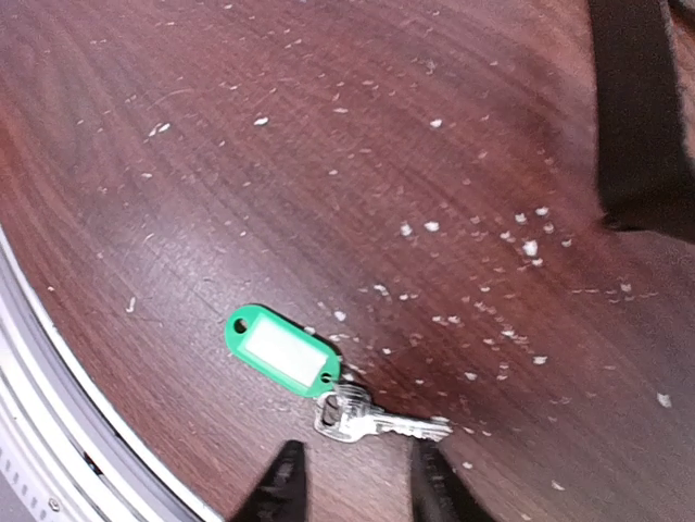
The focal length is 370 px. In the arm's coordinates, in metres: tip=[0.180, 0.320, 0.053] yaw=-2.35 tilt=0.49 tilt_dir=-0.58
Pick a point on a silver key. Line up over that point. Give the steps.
Silver key: at (358, 419)
Spot straight below the gripper: (369, 408)
Offset right in the image: about -0.004 m
Offset up in the image: about -0.004 m
Image right, in the arm's axes = (cos(yaw), sin(yaw)) = (cos(-2.35), sin(-2.35)) = (-0.703, -0.711)
Image up, in the arm's axes = (-sin(yaw), cos(yaw)) = (0.711, -0.703)
Move = offset right * image right + offset up * image up = -0.004 * (-0.703, -0.711) + (-0.004) * (0.711, -0.703) = (0.000, 0.006) m
New position = tip + move = (0.180, 0.320) + (0.000, 0.006) = (0.180, 0.326) m
Distance to move = sqrt(0.000^2 + 0.006^2) = 0.006 m
Lined up to begin with (within 0.02 m)? 0.006 < 0.02, so yes
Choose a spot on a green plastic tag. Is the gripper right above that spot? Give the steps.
Green plastic tag: at (264, 339)
Spot straight below the gripper: (369, 408)
Offset right in the image: about -0.039 m
Offset up in the image: about 0.027 m
Image right, in the arm's axes = (cos(yaw), sin(yaw)) = (cos(-2.35), sin(-2.35)) = (-0.703, -0.711)
Image up, in the arm's axes = (-sin(yaw), cos(yaw)) = (0.711, -0.703)
Move = offset right * image right + offset up * image up = -0.039 * (-0.703, -0.711) + 0.027 * (0.711, -0.703) = (0.047, 0.009) m
New position = tip + move = (0.180, 0.320) + (0.047, 0.009) = (0.227, 0.329) m
Distance to move = sqrt(0.047^2 + 0.009^2) = 0.048 m
Lined up (within 0.02 m)? 0.048 >= 0.02, so no
